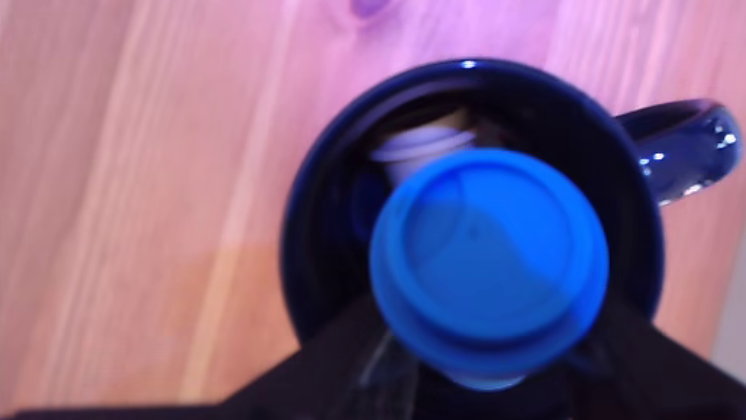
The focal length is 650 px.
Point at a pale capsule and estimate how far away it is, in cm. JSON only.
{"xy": [425, 139], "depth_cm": 18.6}
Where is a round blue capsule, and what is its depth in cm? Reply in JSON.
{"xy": [490, 258], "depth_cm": 9.7}
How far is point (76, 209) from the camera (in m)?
0.221
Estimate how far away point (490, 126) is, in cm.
17.9
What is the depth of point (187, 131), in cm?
22.3
